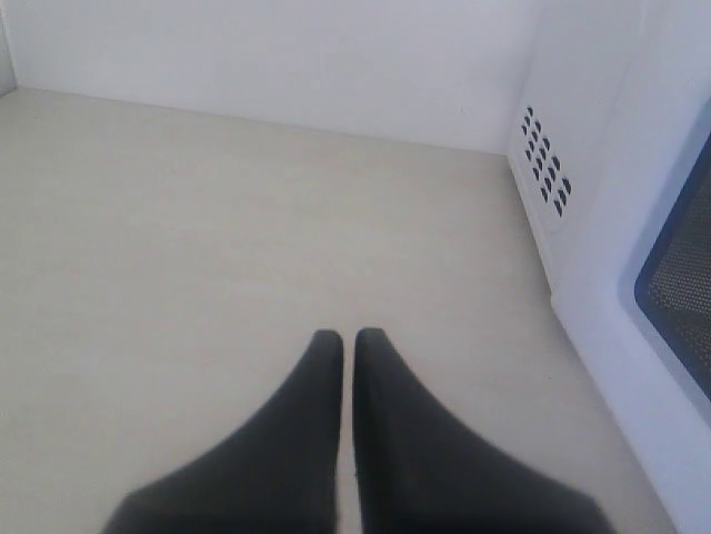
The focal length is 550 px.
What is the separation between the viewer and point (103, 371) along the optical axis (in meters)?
0.34

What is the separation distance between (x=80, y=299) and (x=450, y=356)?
261 millimetres

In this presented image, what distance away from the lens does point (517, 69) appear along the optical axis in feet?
2.04

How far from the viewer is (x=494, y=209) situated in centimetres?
56.3

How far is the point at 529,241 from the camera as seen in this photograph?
51.7 cm

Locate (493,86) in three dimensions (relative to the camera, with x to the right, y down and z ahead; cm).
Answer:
(16.2, -18.0, 63.4)

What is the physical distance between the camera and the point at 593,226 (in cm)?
37.1

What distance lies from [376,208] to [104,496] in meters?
0.34

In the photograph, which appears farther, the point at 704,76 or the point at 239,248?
the point at 239,248

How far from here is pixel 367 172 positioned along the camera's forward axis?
23.92 inches

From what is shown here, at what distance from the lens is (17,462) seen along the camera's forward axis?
0.28 m

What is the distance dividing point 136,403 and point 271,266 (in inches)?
6.12

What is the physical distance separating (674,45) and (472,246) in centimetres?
23.3

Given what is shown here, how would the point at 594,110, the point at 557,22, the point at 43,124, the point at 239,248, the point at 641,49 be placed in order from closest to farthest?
the point at 641,49 → the point at 594,110 → the point at 239,248 → the point at 557,22 → the point at 43,124

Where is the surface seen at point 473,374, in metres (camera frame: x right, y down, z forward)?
(0.080, 0.088, 0.365)

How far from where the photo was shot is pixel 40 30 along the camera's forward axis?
668 millimetres

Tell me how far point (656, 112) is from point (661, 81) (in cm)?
1.8

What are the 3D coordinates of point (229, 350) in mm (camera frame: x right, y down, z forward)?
(-82, 71, 360)

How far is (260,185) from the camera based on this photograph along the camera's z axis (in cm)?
55.7

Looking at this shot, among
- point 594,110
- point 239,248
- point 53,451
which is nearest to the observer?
point 53,451

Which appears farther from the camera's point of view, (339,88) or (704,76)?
(339,88)

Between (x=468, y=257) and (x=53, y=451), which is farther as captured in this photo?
(x=468, y=257)

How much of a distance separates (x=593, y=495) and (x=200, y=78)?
597 millimetres
